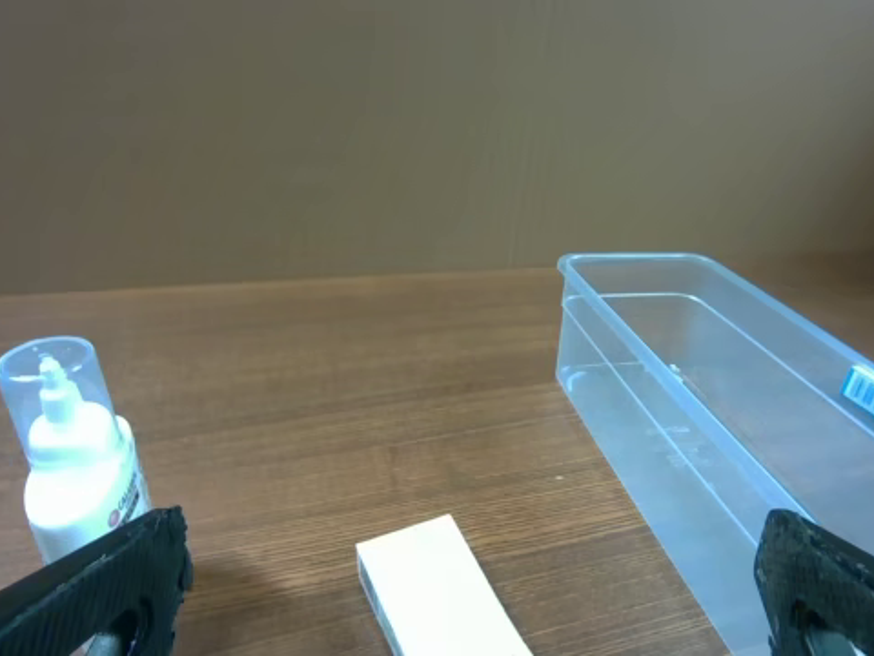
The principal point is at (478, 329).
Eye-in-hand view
[request] hey, could you tell me where the white bottle is compared to the gripper's fingertips? i'd like x, y, z in centimeters, with the camera's axes being x right, y down, z forward.
[reply] (-13.8, 2.5, 11.2)
